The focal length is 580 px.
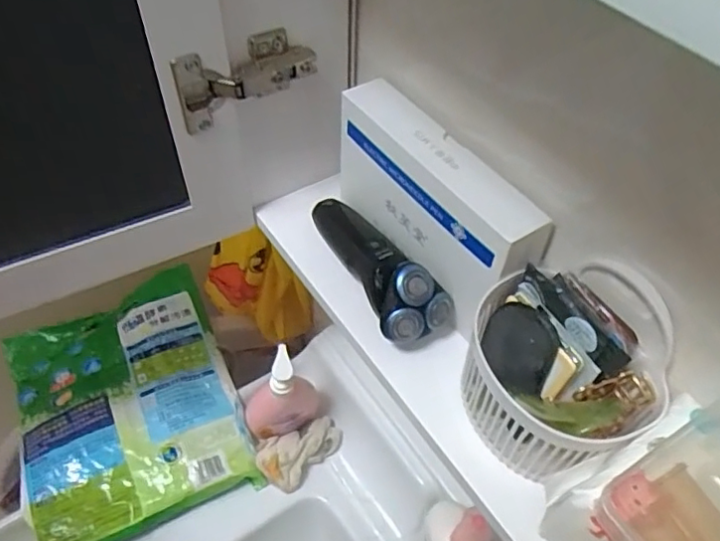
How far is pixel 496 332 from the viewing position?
0.379 m

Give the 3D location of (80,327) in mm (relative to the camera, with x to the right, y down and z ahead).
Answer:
(-383, 79, 812)

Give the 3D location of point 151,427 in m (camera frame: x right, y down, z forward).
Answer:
(-0.246, 0.185, 0.695)

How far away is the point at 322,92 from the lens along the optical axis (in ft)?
1.527

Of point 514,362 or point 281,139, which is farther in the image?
point 281,139

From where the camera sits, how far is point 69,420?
2.283 ft

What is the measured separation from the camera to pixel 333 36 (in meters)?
0.508

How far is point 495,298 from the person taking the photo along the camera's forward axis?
386 millimetres

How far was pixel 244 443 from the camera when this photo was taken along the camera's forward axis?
0.705 m

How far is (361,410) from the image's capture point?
750 millimetres

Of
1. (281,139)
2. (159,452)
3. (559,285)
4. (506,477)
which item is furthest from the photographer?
(159,452)

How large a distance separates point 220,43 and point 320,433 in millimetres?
493

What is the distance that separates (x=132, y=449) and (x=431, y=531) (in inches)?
13.95

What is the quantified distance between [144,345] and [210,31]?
491mm

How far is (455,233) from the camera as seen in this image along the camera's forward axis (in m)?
0.394

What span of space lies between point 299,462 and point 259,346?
0.751 ft

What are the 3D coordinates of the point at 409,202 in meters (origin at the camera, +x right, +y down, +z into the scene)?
(0.037, -0.050, 0.427)

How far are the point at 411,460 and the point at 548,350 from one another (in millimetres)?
418

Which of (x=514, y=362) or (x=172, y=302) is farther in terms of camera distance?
(x=172, y=302)

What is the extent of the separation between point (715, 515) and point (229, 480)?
542 mm

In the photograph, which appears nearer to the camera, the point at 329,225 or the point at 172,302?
the point at 329,225

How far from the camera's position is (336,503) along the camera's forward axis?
714mm

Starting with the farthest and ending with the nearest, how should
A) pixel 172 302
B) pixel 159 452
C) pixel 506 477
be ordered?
1. pixel 172 302
2. pixel 159 452
3. pixel 506 477
